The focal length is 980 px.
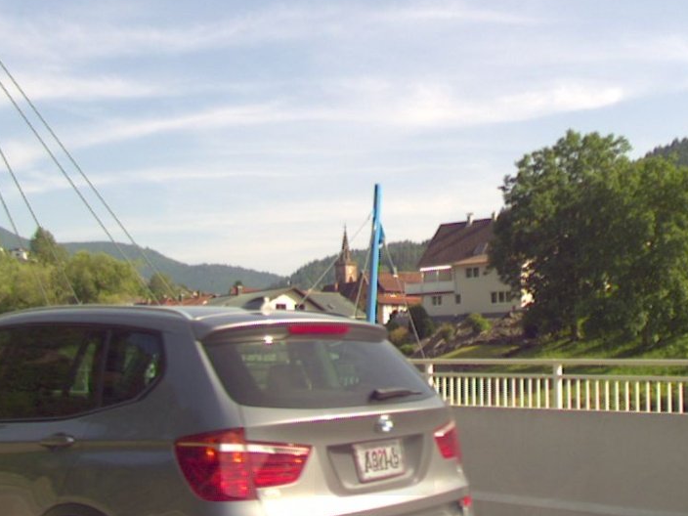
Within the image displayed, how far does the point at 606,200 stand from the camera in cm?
7110

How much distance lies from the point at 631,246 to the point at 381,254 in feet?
59.2

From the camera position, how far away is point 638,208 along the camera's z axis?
7143 cm

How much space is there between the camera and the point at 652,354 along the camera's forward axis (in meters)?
73.8

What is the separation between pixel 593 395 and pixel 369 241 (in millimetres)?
66441

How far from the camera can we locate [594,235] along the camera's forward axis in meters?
73.0

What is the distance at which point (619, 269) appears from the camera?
7176cm

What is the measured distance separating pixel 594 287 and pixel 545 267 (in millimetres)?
5836

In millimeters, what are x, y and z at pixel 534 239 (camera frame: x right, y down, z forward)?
(15170, -1295, 77331)

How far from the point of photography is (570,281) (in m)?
75.2

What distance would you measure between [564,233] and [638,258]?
940 cm

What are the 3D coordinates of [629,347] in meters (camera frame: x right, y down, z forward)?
(23.29, 7.15, 78.58)

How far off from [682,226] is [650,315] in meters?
6.62

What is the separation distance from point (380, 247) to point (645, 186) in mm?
19911

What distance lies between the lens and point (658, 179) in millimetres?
73364

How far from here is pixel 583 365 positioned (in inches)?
3049

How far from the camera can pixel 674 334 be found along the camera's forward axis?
76.2 m

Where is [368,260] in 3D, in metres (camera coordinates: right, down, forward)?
(1.85, 0.24, 69.44)
